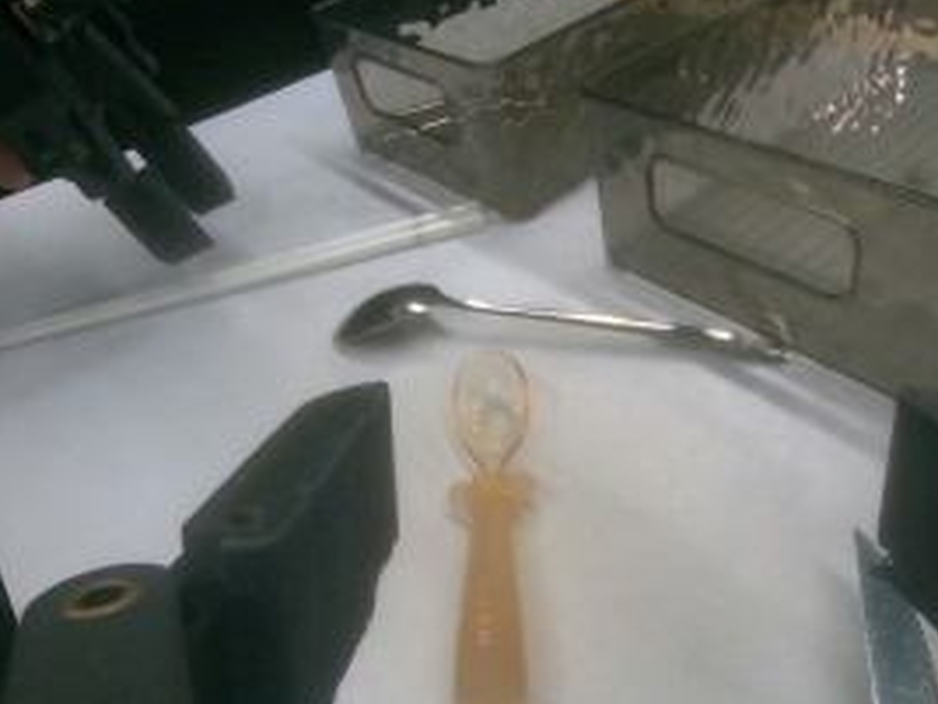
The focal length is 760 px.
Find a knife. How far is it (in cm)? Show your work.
Pixel: (901, 674)
Edges: (874, 669), (930, 659)
Span in pixels = sqrt((930 - 874)^2 + (669 - 659)^2) = 57 px
Physical span: about 1.3 cm
Distance = focal length * physical span / span in pixels = 760 * 1.3 / 57 = 17.3 cm
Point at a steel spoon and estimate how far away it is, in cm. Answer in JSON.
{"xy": [404, 302], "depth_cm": 32.0}
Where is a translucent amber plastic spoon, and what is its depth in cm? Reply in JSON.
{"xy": [491, 397], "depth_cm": 27.8}
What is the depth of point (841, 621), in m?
0.200
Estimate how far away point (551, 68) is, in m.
0.328
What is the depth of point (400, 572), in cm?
22.8
